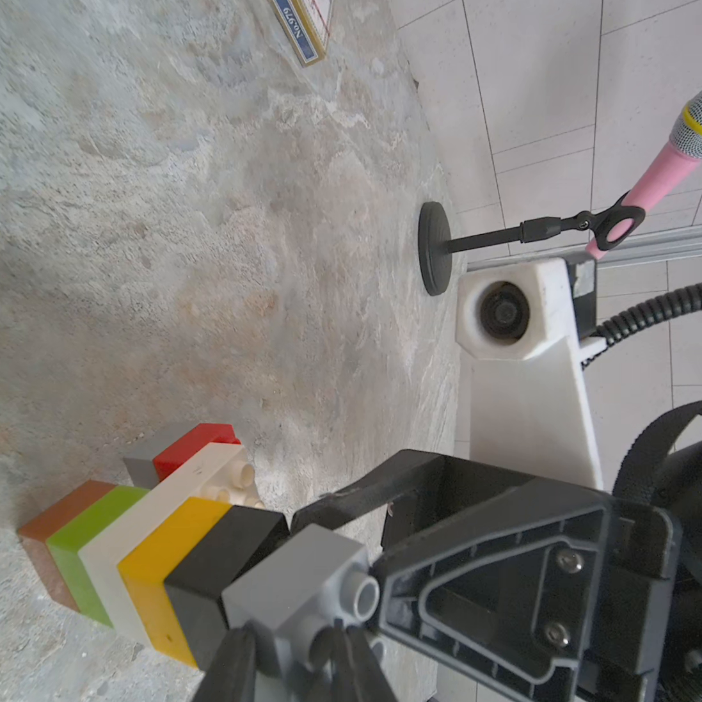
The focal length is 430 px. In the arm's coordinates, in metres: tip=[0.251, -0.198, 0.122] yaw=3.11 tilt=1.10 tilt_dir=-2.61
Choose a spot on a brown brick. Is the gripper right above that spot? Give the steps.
Brown brick: at (62, 520)
Going straight down, the gripper lands at: (169, 600)
Error right in the image: about 0.001 m
Error up in the image: about 0.014 m
Image right, in the arm's axes = (cos(yaw), sin(yaw)) = (cos(3.11), sin(3.11)) = (-1.000, 0.032)
Image up, in the arm's axes = (-sin(yaw), cos(yaw)) = (-0.032, -1.000)
Move = error right * image right + error up * image up = 0.001 * (-1.000, 0.032) + 0.014 * (-0.032, -1.000) = (-0.001, -0.014) m
Goal = tip + move = (0.251, -0.198) + (-0.001, -0.014) = (0.250, -0.212) m
Length of the move = sqrt((-0.001)^2 + (-0.014)^2) = 0.014 m
Lined up (within 0.02 m)? 0.014 < 0.02, so yes
